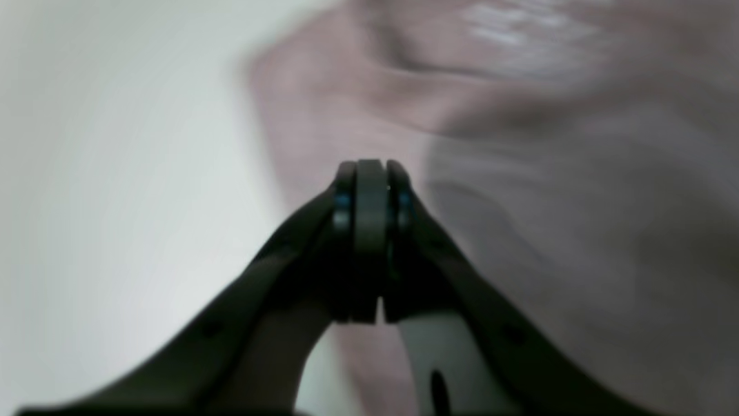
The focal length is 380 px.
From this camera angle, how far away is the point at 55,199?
260mm

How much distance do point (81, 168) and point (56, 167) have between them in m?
0.023

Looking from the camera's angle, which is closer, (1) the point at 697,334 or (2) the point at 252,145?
(1) the point at 697,334

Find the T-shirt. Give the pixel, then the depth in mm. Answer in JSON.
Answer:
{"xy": [578, 162], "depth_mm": 179}

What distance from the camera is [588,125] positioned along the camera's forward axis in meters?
0.178

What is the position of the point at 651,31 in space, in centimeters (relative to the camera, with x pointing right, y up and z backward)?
(13.2, 8.3, -17.3)

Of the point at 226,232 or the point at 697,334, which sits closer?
the point at 697,334

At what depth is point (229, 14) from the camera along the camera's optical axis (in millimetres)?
231

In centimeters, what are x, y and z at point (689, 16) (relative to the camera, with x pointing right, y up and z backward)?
(14.8, 8.9, -16.9)

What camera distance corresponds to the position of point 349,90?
0.211 meters

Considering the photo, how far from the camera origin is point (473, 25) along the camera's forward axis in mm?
194

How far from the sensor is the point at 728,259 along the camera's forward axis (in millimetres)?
161

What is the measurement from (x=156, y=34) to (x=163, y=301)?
0.173 meters

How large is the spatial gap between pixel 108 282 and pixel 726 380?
34.2 cm

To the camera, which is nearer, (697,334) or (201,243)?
(697,334)

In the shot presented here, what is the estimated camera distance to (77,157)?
0.840ft

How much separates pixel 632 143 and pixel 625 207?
30mm

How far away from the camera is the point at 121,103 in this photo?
0.815 ft
